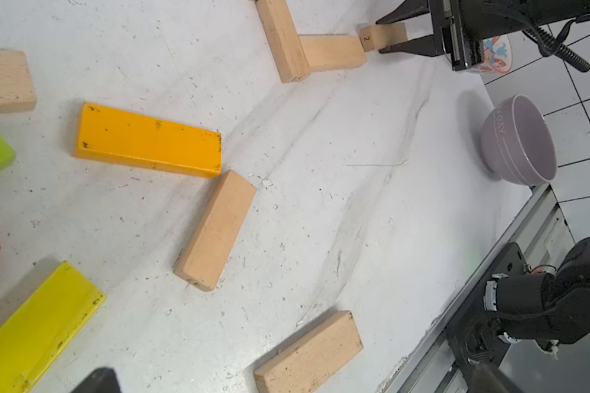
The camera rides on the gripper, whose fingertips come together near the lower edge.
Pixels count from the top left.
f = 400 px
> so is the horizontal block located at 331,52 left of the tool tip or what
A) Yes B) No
B) No
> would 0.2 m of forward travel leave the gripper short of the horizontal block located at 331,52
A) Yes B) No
A) Yes
